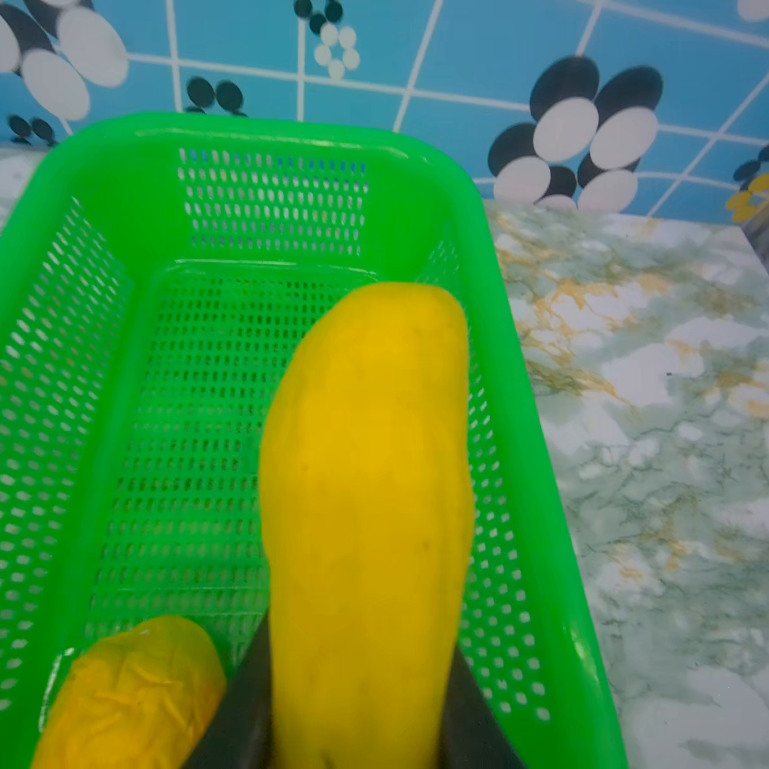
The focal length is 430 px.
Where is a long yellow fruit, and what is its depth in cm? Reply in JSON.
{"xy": [366, 465], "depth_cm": 7.3}
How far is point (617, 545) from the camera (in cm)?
26.5
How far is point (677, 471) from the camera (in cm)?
29.3
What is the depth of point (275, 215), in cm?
32.0
